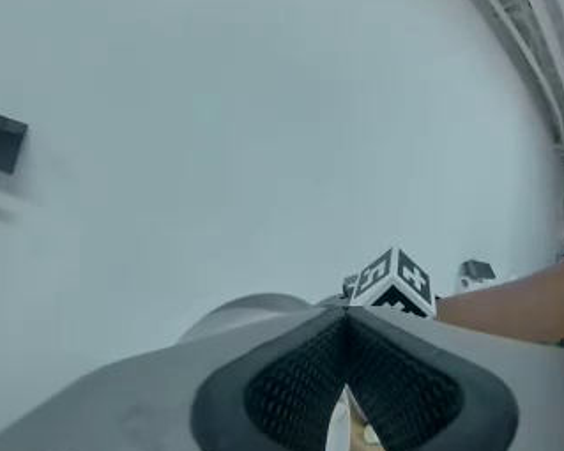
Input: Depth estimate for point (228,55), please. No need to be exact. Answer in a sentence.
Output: Looking through the camera, point (228,55) is about 529 mm away.
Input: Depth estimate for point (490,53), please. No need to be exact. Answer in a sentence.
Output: Looking through the camera, point (490,53) is about 1055 mm away.
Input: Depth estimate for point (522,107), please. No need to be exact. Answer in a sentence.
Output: Looking through the camera, point (522,107) is about 1360 mm away.
